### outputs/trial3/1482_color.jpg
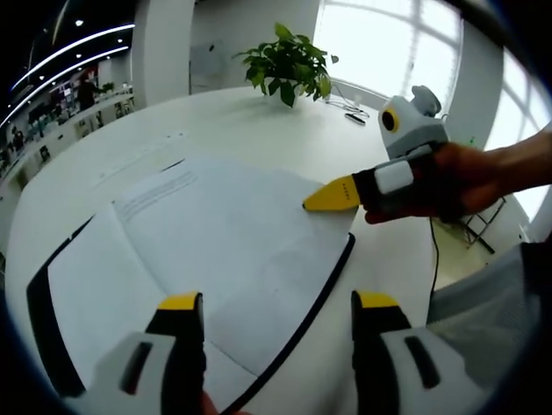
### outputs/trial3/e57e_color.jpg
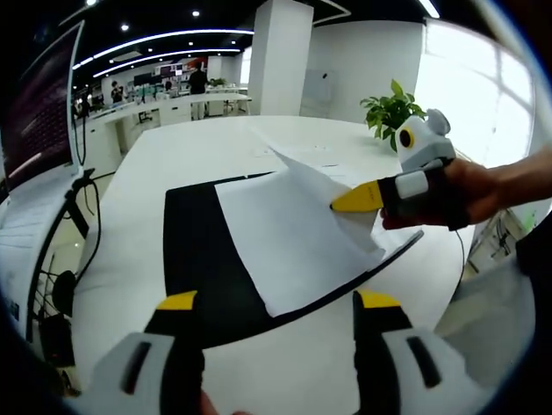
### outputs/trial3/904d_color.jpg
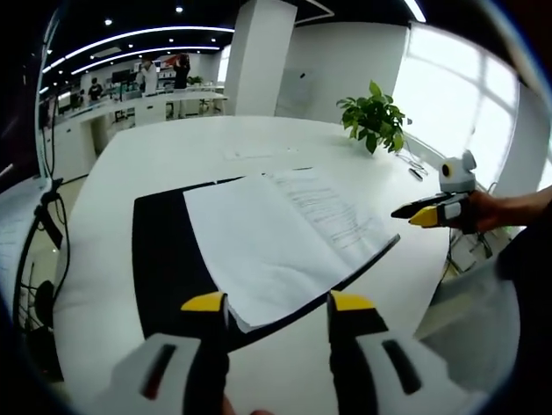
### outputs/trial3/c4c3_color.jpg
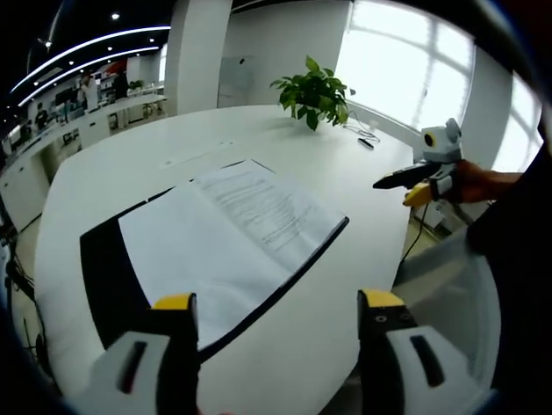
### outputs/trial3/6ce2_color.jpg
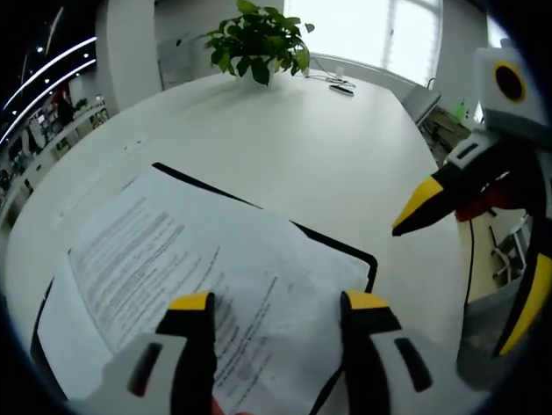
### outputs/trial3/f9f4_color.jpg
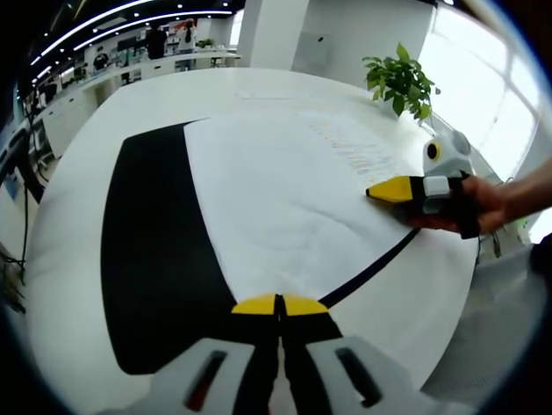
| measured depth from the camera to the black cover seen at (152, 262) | 0.119 m |
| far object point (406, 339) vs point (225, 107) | point (225, 107) |
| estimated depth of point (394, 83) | 0.549 m |
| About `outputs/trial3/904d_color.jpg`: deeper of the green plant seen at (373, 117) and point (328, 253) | the green plant seen at (373, 117) |
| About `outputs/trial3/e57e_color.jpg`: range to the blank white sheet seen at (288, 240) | 0.278 m |
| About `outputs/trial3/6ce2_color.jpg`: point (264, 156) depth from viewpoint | 0.252 m |
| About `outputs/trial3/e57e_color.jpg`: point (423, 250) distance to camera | 0.285 m |
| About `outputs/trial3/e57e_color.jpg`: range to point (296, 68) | 2.341 m |
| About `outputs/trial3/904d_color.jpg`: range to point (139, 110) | 1.480 m |
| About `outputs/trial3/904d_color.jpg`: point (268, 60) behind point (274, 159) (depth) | 1.653 m |
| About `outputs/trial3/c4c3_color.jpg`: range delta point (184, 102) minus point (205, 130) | 1.534 m |
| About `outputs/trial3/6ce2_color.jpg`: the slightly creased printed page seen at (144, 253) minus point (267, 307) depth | 0.021 m |
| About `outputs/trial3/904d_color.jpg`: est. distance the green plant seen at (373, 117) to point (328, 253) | 0.789 m |
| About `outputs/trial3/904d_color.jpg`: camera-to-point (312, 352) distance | 0.163 m |
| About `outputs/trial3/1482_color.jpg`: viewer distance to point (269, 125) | 0.499 m |
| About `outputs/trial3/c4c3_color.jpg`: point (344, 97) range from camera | 0.788 m |
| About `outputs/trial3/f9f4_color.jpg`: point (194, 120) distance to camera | 0.274 m |
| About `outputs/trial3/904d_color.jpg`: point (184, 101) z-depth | 3.730 m |
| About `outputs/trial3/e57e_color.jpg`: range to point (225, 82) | 4.492 m |
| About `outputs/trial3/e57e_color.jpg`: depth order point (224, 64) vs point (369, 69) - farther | point (224, 64) |
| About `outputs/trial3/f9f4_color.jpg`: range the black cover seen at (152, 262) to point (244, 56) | 3.064 m |
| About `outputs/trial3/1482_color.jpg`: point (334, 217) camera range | 0.175 m |
